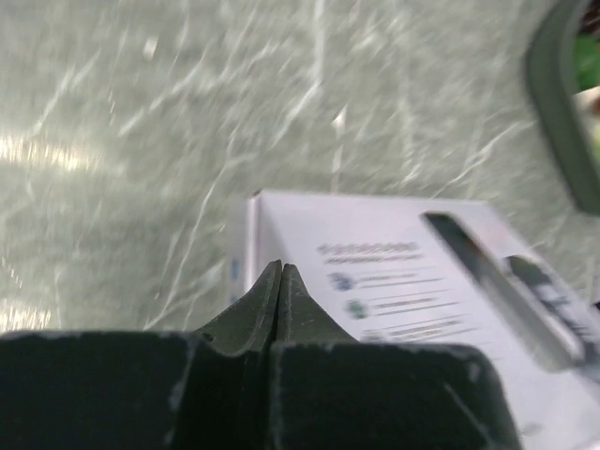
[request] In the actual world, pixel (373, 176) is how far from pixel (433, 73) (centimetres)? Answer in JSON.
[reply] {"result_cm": 14.6}
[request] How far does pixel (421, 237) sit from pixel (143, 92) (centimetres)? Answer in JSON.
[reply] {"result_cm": 24.0}
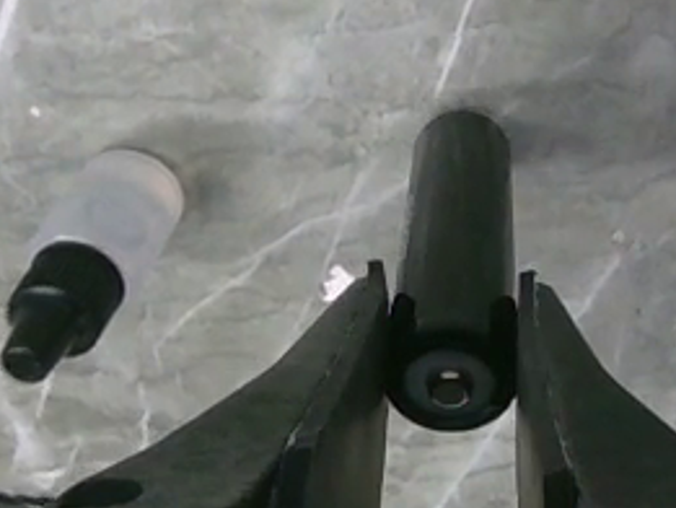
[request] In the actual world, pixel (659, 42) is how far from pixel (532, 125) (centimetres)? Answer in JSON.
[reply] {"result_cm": 2.8}
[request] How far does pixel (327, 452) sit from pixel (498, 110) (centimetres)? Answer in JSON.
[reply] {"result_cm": 10.6}
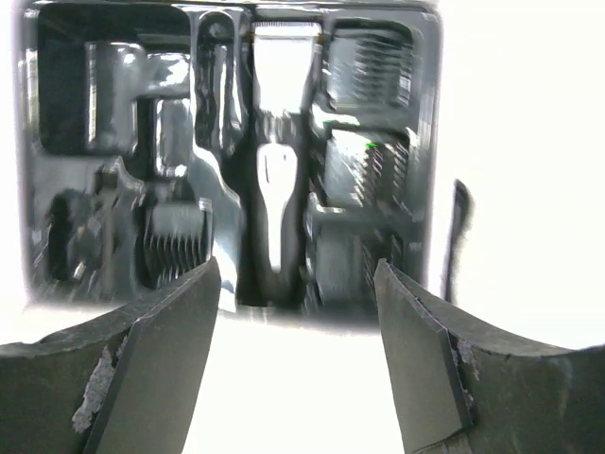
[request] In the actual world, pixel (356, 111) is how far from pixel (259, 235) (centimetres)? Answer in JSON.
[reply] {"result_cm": 10.1}
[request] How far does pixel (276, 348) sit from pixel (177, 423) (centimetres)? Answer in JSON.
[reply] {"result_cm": 20.6}
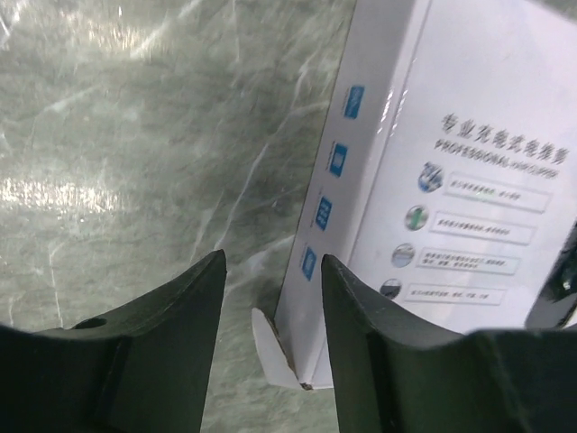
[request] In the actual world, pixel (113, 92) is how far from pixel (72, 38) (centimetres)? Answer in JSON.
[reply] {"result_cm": 2.6}
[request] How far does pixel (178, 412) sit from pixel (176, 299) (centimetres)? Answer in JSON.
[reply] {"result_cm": 2.8}
